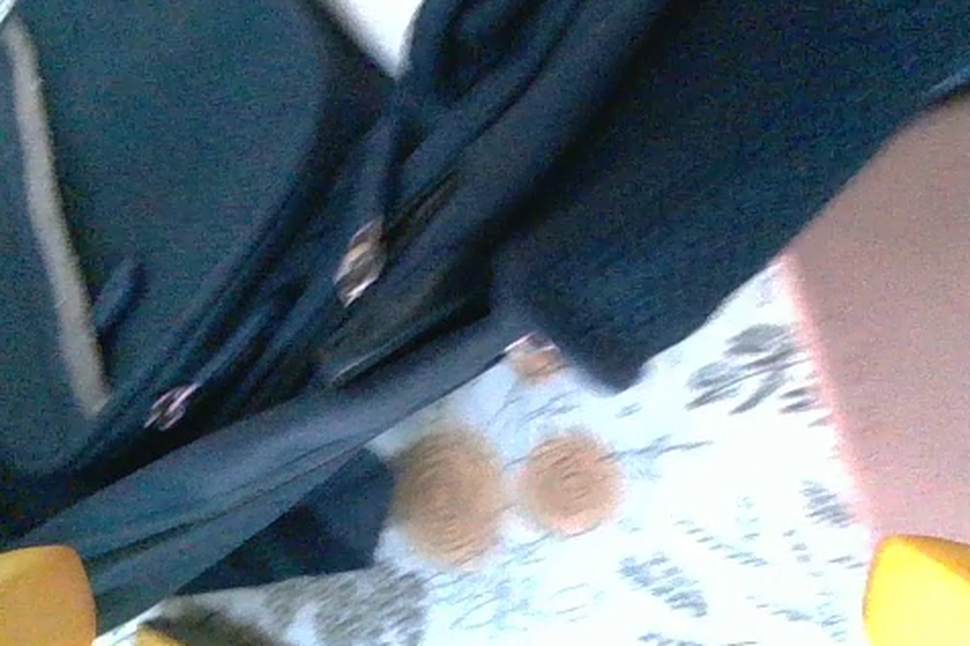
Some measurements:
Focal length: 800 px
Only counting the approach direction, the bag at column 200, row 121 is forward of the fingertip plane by 15 centimetres.
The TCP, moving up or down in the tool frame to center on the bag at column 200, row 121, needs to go 2 centimetres up.
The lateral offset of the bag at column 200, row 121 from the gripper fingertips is 8 centimetres to the left.
